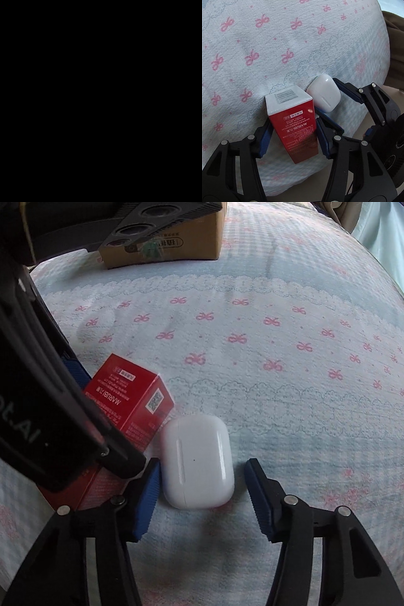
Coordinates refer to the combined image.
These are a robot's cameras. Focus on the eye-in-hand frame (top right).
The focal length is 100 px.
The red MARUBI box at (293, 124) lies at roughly 9 centimeters from the camera.
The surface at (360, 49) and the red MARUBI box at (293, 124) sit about 18 centimeters from each other.
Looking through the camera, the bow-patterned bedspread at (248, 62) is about 7 centimeters away.
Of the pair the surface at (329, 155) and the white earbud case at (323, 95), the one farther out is the white earbud case at (323, 95).
